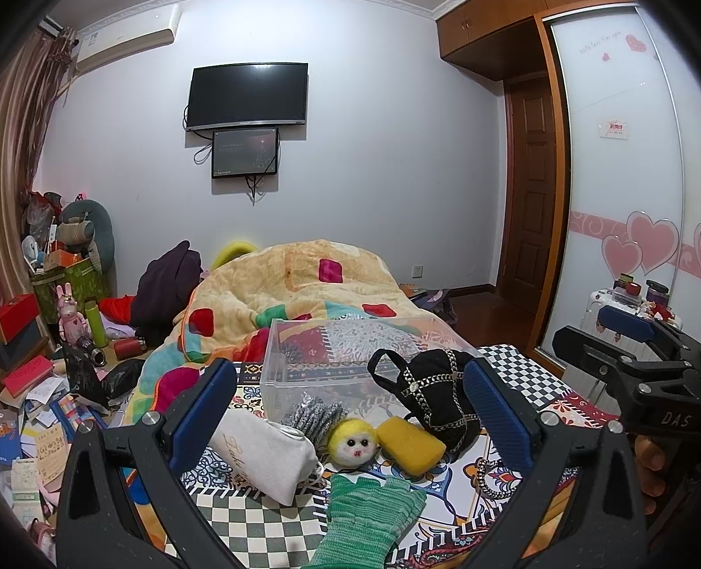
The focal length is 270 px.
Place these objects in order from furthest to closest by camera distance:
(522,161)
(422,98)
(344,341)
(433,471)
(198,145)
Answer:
(522,161) → (422,98) → (198,145) → (344,341) → (433,471)

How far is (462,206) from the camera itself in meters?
1.999

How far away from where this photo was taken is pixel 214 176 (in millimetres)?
1333

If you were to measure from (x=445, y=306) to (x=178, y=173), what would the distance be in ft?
6.244

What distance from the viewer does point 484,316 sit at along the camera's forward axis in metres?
1.903

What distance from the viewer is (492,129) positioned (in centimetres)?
186.1

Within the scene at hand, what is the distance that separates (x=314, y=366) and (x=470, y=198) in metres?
2.085

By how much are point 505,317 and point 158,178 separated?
2608mm

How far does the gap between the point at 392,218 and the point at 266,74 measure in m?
1.287

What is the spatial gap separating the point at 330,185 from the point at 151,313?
127.9 cm

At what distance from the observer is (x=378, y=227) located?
1.838 metres

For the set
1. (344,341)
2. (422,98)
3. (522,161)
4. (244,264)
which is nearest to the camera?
(344,341)

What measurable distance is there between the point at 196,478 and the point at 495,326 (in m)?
1.976

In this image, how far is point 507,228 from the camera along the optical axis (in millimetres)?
2062

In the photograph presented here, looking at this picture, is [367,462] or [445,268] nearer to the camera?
[367,462]

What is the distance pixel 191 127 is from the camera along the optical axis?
1184 millimetres

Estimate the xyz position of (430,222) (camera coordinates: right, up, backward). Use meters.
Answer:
(0.602, 0.466, -1.951)

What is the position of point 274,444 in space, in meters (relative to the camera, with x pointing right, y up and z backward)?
(-0.057, -0.122, -0.177)

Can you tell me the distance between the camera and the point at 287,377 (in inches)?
14.30

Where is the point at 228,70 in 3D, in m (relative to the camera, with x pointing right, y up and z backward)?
(-0.724, 1.264, -1.120)

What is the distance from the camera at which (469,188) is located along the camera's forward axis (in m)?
1.970

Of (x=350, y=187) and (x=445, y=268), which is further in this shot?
(x=445, y=268)

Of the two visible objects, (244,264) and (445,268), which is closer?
(244,264)
